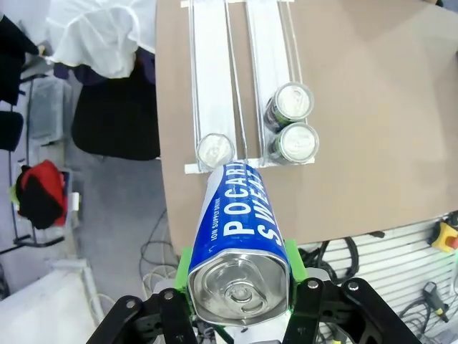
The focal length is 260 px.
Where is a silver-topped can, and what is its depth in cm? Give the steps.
Position in the image: (296, 143)
Edge pixels: (292, 124), (294, 163)
Span in the image = √((294 - 292)² + (163 - 124)²) = 39 px
Real span ≈ 5.2 cm
Distance from the camera = focal length · real span / span in the image = 260 · 5.2 / 39 = 34.7 cm
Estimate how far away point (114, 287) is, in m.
1.404
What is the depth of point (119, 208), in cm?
139.5
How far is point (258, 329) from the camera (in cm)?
53.9
